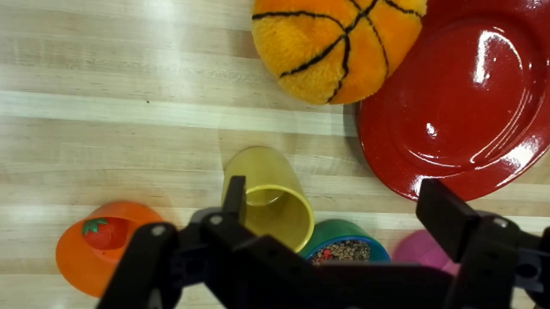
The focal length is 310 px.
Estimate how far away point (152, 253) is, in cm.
9.4
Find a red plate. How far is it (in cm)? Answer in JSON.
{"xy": [453, 123], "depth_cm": 37.8}
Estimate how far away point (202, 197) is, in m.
0.380
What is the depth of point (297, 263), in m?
0.086
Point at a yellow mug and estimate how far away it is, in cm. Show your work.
Pixel: (279, 213)
Endpoints: (233, 157), (309, 239)
Span in the image = sqrt((309 - 233)^2 + (239 - 157)^2) = 112 px
Physical span: about 12.1 cm
Distance from the camera = focal length * physical span / span in the image = 310 * 12.1 / 112 = 33.5 cm
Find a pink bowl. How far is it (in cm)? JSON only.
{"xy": [419, 250], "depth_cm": 42.9}
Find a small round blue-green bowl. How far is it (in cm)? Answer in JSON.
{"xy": [333, 231], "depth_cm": 38.2}
